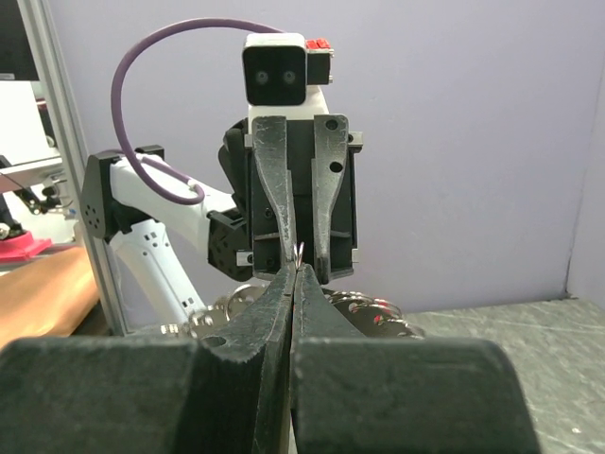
the spot at pixel (542, 210) distance from viewpoint = 81.4 cm.
the spot at pixel (22, 198) distance from viewpoint = 116.6 cm.
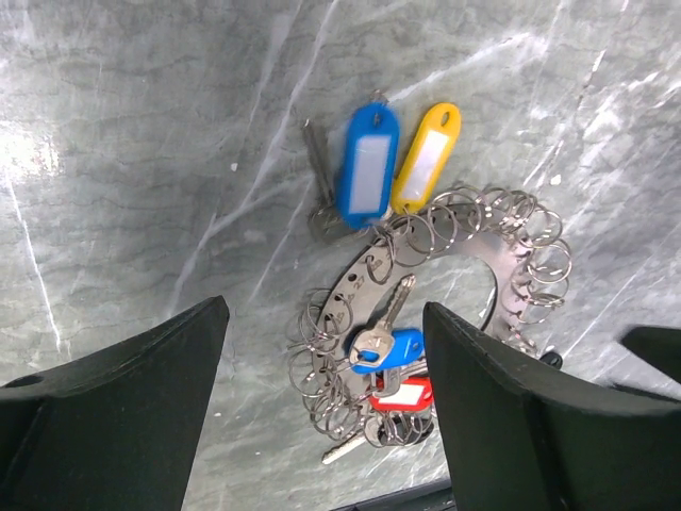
the spot at pixel (59, 361) distance from viewpoint = 15.8 cm.
the spot at pixel (72, 34) distance from viewpoint = 11.2 cm.
